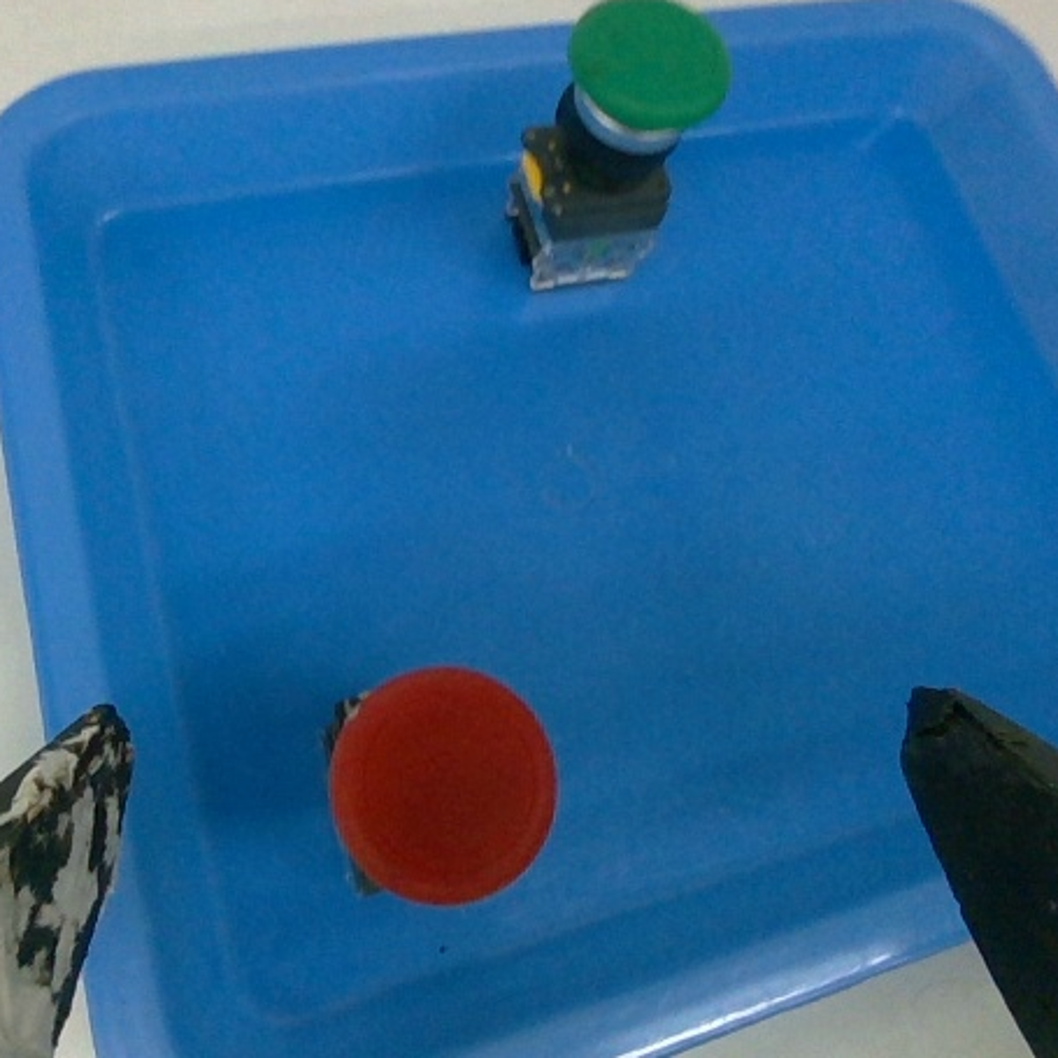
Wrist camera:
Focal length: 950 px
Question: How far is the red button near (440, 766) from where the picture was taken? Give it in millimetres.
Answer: 157 millimetres

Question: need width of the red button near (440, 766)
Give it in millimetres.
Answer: 38 millimetres

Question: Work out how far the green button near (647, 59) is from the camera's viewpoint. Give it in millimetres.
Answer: 212 millimetres

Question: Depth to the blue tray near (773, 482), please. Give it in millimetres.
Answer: 269 millimetres

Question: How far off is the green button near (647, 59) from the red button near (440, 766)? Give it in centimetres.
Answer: 16 centimetres

